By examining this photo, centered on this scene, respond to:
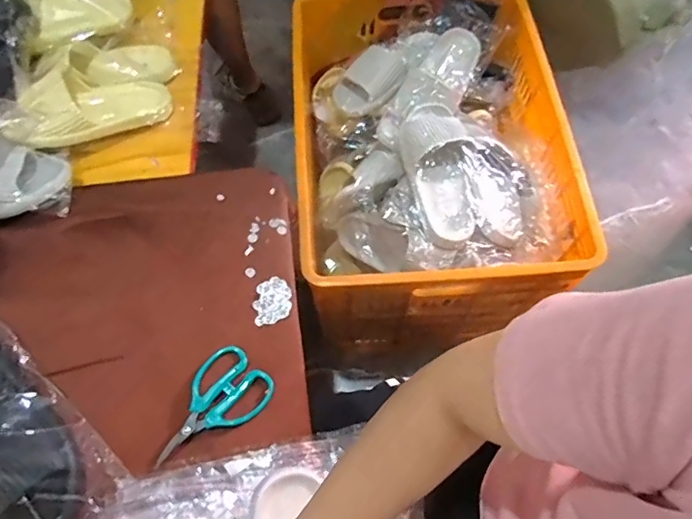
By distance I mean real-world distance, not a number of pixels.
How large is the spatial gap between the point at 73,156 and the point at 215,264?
339mm

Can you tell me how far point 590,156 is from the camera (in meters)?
1.310

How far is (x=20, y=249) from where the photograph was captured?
640 mm

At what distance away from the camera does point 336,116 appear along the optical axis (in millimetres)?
987

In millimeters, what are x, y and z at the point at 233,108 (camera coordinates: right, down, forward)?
(-311, -415, 1336)

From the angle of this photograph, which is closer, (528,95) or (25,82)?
(25,82)

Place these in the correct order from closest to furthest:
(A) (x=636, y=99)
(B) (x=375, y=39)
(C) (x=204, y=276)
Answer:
1. (C) (x=204, y=276)
2. (B) (x=375, y=39)
3. (A) (x=636, y=99)

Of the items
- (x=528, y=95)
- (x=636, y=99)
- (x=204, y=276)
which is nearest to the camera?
(x=204, y=276)

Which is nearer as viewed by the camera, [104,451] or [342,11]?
[104,451]

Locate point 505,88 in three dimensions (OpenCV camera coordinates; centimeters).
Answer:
(33.1, -35.5, 102.2)

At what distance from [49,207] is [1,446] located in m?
0.311

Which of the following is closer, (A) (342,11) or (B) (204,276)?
(B) (204,276)

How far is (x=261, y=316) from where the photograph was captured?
593mm

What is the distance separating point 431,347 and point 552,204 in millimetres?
378

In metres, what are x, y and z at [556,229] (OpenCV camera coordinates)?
(0.379, -0.053, 0.881)

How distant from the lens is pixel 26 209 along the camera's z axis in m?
0.644

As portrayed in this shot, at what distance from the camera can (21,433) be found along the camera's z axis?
497 mm

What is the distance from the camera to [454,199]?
2.584ft

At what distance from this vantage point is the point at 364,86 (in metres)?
0.941

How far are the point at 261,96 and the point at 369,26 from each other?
426mm

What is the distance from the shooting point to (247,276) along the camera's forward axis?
2.033ft

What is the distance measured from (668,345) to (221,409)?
470 millimetres

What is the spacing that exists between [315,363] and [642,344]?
3.074ft
